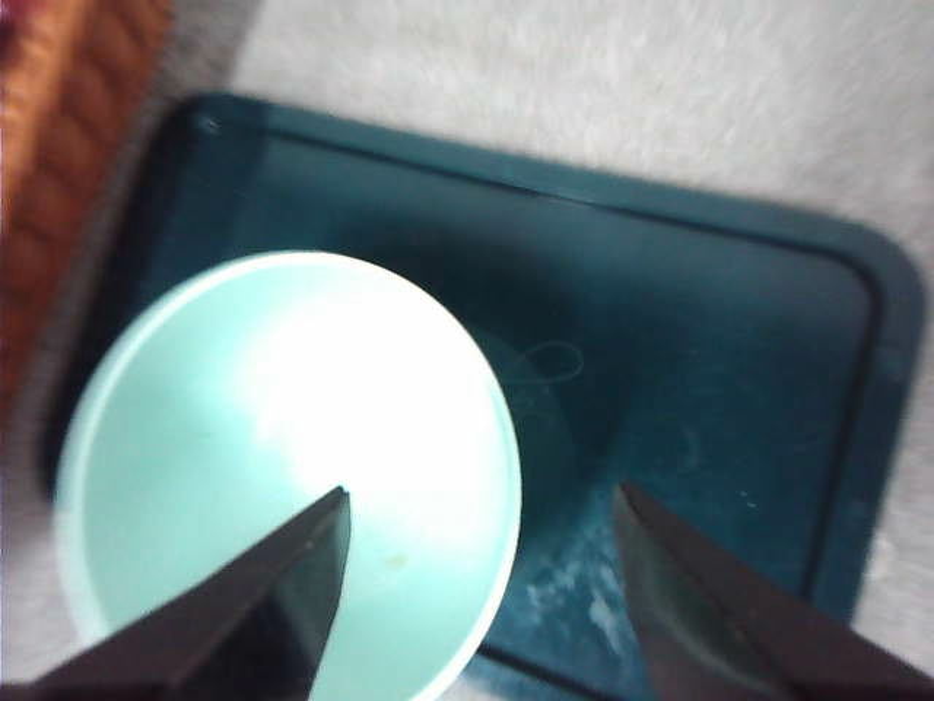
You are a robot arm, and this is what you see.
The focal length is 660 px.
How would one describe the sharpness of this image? Somewhat blurry overall
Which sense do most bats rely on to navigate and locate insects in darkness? Most bats rely on hearing, using echolocation to interpret the echoes of their calls.
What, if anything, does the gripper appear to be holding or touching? Possibly the pale round dish
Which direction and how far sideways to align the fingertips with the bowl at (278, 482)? 6.6 centimetres to the left.
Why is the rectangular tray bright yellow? The rectangular tray is not bright yellow; it is a dark blue-green.
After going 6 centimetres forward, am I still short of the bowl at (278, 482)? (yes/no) Yes.
